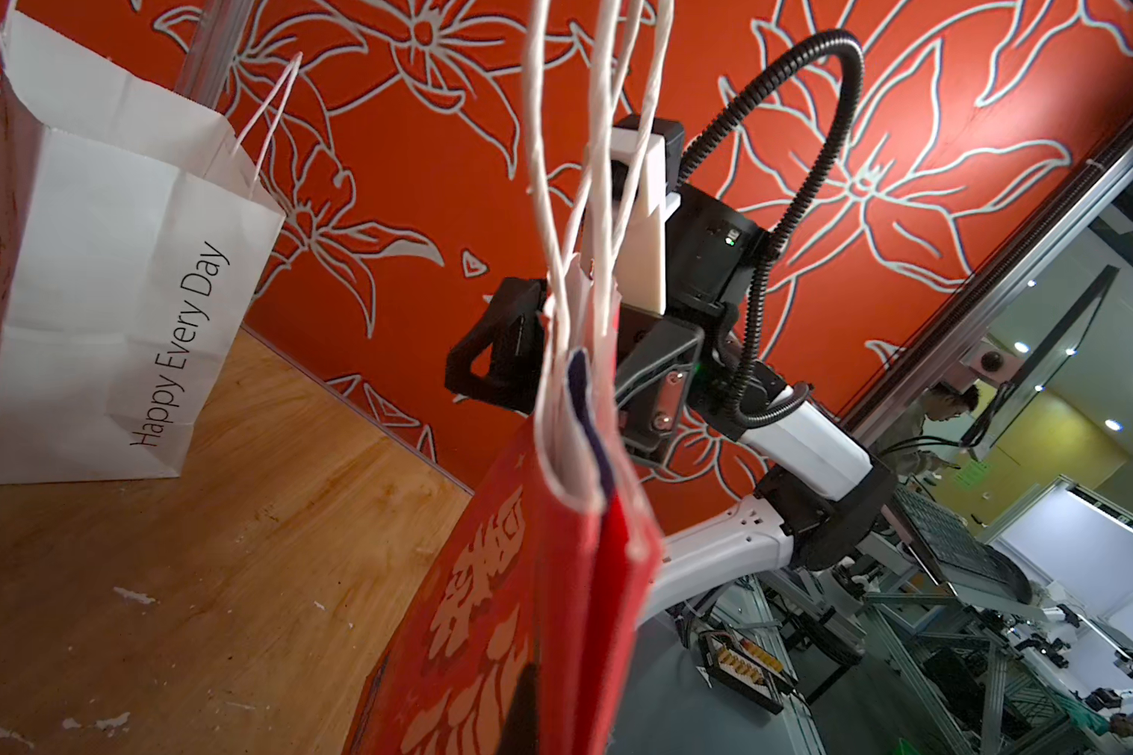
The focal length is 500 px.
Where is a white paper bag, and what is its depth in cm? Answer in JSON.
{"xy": [125, 228], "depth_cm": 34.6}
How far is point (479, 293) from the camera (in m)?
0.762
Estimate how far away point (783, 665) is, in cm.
94.6
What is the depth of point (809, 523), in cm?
50.1
